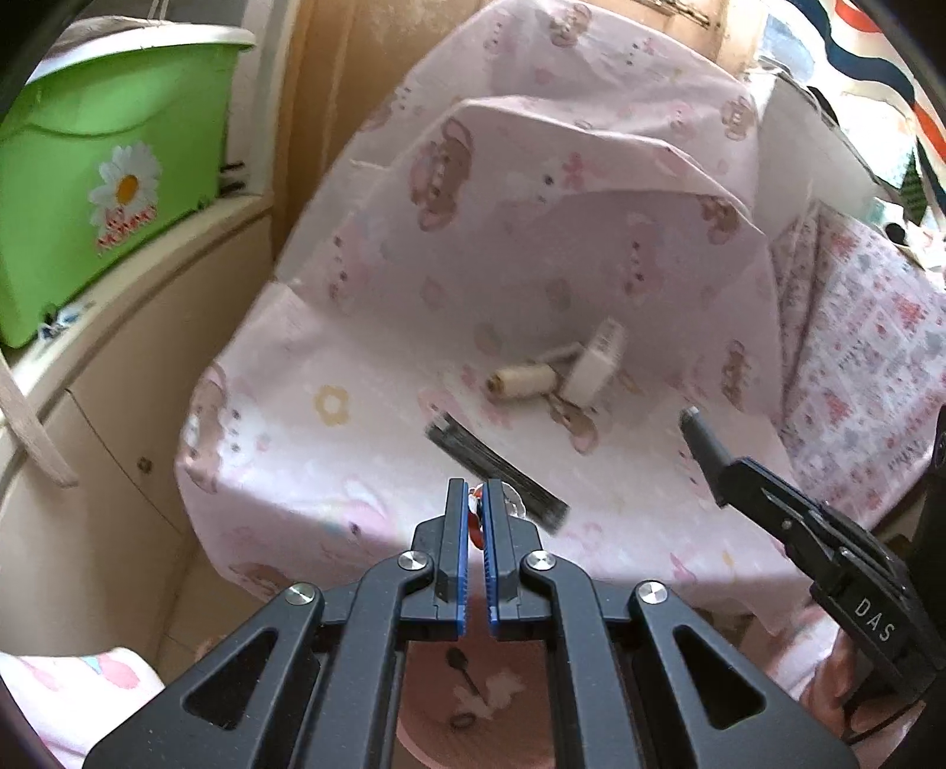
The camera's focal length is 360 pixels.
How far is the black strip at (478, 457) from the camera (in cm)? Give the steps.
Real size ≈ 10.8 cm
Edges: (431, 421), (563, 523)
Size in pixels = √((563 - 431)² + (523 - 421)²) = 167 px
Depth = focal length · real size / size in pixels = 360 · 10.8 / 167 = 23.3 cm
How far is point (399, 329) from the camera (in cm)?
29.3
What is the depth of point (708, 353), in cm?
33.9
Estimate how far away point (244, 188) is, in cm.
42.1
